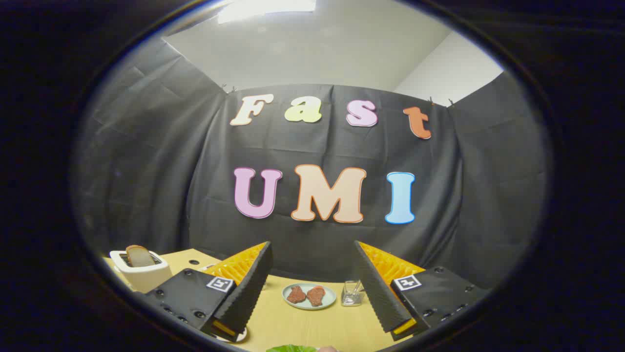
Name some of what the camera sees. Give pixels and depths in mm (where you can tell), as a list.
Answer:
- table [302,325]
- white toaster [141,274]
- pale plate [333,297]: 403 mm
- small clear glass holder [351,293]
- leafy greens [292,348]

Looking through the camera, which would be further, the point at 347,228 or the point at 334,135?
the point at 334,135

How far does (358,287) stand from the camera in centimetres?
40.6

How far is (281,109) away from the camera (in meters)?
0.803

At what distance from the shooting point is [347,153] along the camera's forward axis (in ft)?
2.348

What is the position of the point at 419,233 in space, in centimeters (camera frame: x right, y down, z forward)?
(48.3, 27.7, 60.2)

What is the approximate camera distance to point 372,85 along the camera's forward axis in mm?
1535

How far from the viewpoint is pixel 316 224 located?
662 millimetres

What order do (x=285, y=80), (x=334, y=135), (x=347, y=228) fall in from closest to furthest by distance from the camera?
(x=347, y=228), (x=334, y=135), (x=285, y=80)

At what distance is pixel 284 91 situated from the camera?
33.44 inches

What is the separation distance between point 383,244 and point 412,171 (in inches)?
16.44

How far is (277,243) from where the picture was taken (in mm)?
656

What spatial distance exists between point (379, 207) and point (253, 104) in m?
0.978

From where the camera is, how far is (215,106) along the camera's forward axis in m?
0.846

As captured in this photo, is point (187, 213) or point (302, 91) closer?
point (187, 213)

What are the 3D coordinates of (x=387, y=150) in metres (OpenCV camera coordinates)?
(0.342, -0.174, 0.704)

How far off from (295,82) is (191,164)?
1494 millimetres

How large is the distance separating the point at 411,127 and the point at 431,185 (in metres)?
0.376
